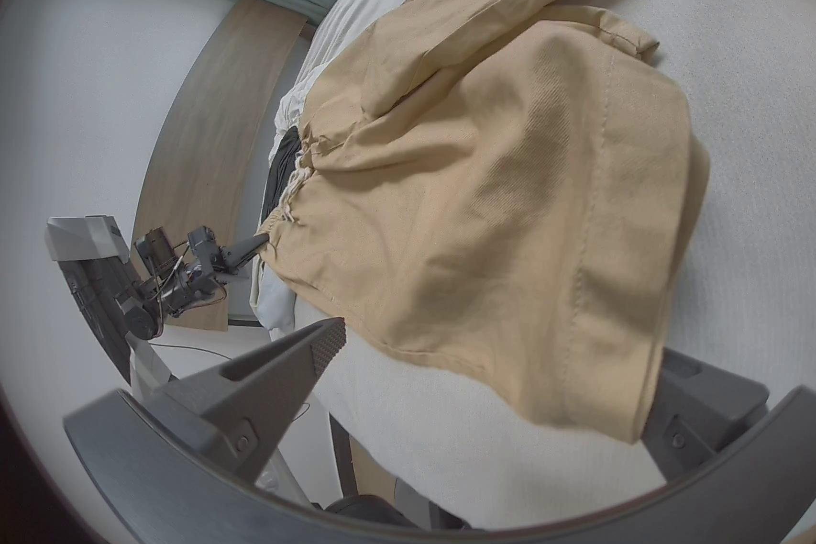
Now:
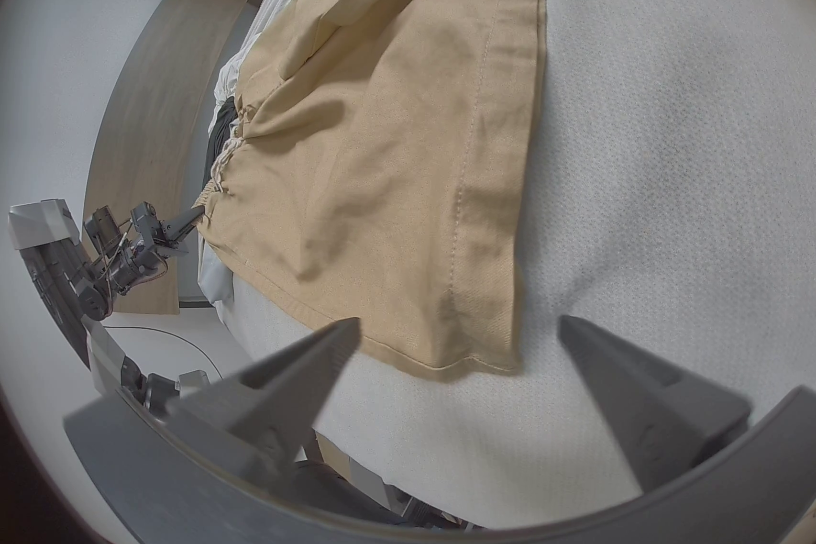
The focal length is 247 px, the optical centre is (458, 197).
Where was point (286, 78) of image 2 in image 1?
[377, 114]
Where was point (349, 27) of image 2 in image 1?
[458, 63]
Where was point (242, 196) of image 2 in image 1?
[316, 229]
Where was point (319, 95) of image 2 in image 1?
[419, 136]
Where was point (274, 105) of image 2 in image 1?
[361, 141]
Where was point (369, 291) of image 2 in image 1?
[493, 346]
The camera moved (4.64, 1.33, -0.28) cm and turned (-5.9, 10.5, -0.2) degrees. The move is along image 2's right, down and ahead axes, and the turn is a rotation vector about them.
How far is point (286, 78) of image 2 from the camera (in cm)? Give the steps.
In image 1: (377, 114)
Lens distortion: too large to triangulate
Depth ≈ 17.4 cm
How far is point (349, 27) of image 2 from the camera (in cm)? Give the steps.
In image 1: (458, 63)
Lens distortion: too large to triangulate
Depth ≈ 13.4 cm
